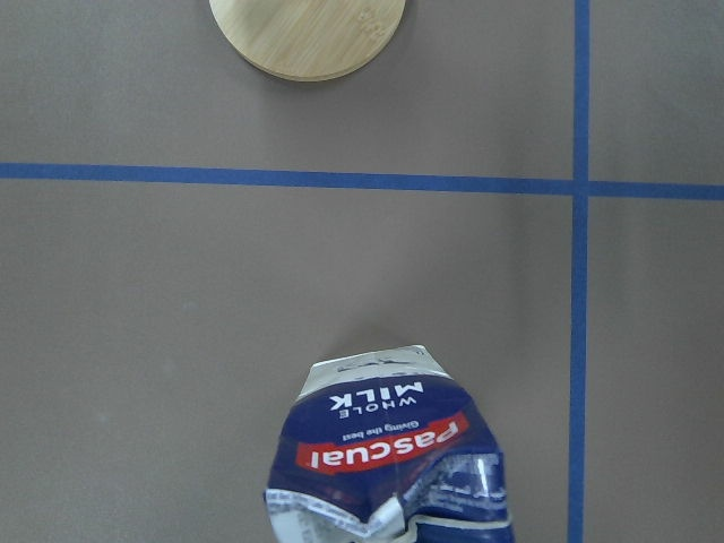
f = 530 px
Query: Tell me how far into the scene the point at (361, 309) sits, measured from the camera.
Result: 339 mm.
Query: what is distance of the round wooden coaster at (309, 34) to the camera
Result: 330 mm.
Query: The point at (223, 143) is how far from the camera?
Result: 339 mm.
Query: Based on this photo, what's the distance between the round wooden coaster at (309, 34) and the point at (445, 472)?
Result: 283 mm.
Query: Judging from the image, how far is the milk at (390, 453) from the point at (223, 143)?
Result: 241 mm.
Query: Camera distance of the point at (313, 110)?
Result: 341 mm.
